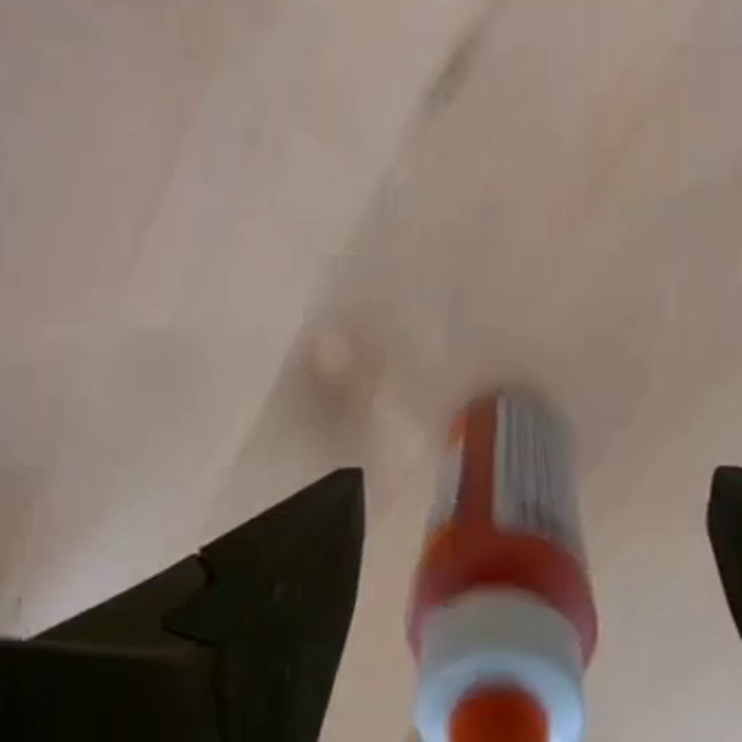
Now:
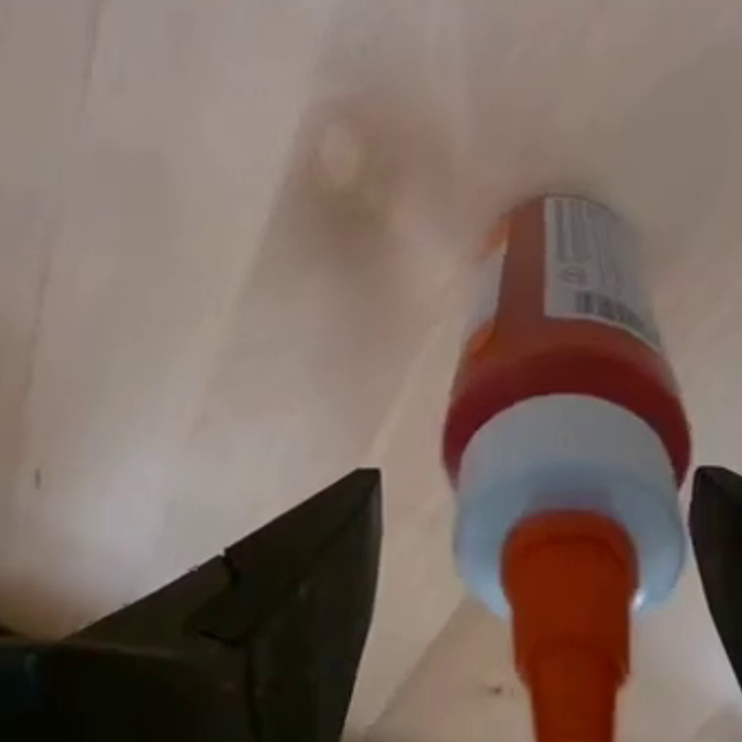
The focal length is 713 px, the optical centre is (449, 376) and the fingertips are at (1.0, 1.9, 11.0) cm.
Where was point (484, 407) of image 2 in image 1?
[441, 596]
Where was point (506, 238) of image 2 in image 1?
[464, 434]
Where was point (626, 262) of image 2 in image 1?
[557, 464]
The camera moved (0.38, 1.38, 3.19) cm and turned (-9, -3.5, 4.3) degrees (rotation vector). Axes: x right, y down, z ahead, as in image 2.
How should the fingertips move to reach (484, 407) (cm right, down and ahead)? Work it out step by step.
Match in image 1: (441, 596)
Lens distortion: small
Without the rotation = (441, 596) rotated by (9, 3.5, -4.3) degrees = (496, 477)
Parallax in y = 477 − 407 = 70 px
Pixels from centre = 477 − 376 = 101 px
Depth = (focal length × move down − pixels from centre × move ahead) / parallax = (713 × 1.38 − 101 × 3.19) / 70 = (983.94 − 322.19) / 70 = 661.75 / 70 = 9.5 cm
Right of the camera = (x − centre x) × depth / focal length = (484 − 449) × 9.5 / 713 = 0.5 cm
Down from the camera = (y − centre y) × depth / focal length = (407 − 376) × 9.5 / 713 = 0.4 cm
From the fingertips = (right, down, depth) − fingertips = (0.5, 0.4, 9.5) − (1.0, 1.9, 11.0) = (-0.5, -1.5, -1.5) cm
Between the fingers? no
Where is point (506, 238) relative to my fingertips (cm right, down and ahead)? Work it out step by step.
Match in image 1: (464, 434)
Lens distortion: small
Without the rotation = (464, 434) rotated by (9, 3.5, -4.3) degrees = (508, 319)
Parallax in y = 319 − 238 = 81 px
Pixels from centre = 319 − 376 = -57 px
Depth = (focal length × move down − pixels from centre × move ahead) / parallax = (713 × 1.38 − (-57) × 3.19) / 81 = (983.94 − (-181.83)) / 81 = 1165.77 / 81 = 14.4 cm
Right of the camera = (x − centre x) × depth / focal length = (506 − 449) × 14.4 / 713 = 1.2 cm
Down from the camera = (y − centre y) × depth / focal length = (238 − 376) × 14.4 / 713 = -2.8 cm
From the fingertips = (right, down, depth) − fingertips = (1.2, -2.8, 14.4) − (1.0, 1.9, 11.0) = (0.2, -4.7, 3.4) cm
Between the fingers? no
